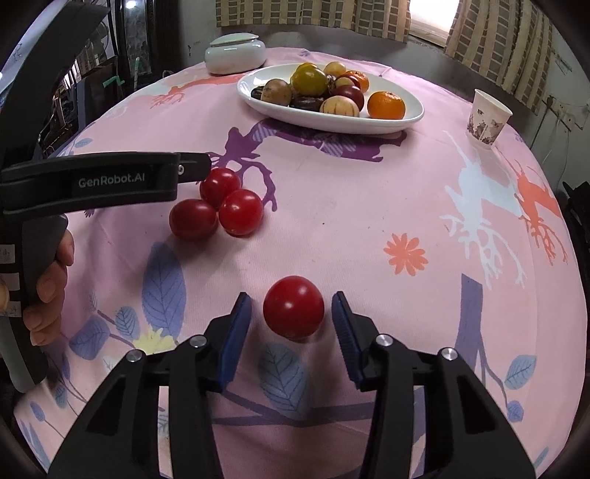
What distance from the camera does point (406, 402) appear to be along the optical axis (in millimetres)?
45

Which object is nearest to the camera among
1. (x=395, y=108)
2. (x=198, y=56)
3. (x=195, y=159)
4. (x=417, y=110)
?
(x=195, y=159)

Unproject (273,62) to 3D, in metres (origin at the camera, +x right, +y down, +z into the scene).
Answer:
(-0.044, -0.410, 0.400)

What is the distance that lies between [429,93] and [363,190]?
395 mm

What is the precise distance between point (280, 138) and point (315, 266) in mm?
143

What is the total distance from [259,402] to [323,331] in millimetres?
52

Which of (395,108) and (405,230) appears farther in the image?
(395,108)

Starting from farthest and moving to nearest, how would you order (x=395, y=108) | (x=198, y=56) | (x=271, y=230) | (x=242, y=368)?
(x=198, y=56)
(x=395, y=108)
(x=271, y=230)
(x=242, y=368)

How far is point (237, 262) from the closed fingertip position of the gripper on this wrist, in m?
0.043

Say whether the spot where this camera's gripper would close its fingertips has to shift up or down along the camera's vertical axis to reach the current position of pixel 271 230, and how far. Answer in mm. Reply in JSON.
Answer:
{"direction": "up", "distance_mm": 43}

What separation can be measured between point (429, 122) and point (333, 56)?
1.225ft

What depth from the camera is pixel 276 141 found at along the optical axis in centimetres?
21.0

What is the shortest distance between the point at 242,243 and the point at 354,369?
0.342 feet

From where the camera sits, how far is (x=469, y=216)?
163 mm

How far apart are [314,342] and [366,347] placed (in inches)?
1.77

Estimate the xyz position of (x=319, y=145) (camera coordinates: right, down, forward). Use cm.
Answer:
(2.7, -9.3, 20.7)

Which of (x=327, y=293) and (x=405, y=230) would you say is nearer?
(x=327, y=293)

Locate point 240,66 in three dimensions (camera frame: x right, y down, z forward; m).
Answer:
(-0.107, -0.361, 0.360)

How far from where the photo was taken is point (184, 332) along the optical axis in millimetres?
113

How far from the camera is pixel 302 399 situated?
96 millimetres

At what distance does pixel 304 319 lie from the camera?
100 mm

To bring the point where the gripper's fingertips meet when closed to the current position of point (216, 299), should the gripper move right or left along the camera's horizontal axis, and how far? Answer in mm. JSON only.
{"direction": "left", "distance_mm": 46}

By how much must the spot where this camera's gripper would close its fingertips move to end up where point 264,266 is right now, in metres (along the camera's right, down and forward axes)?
(-0.018, -0.020, 0.009)

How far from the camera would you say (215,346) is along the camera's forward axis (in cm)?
7.5

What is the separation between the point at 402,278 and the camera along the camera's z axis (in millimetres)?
134

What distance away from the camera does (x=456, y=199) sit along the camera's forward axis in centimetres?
17.5

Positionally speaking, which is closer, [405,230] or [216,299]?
[216,299]
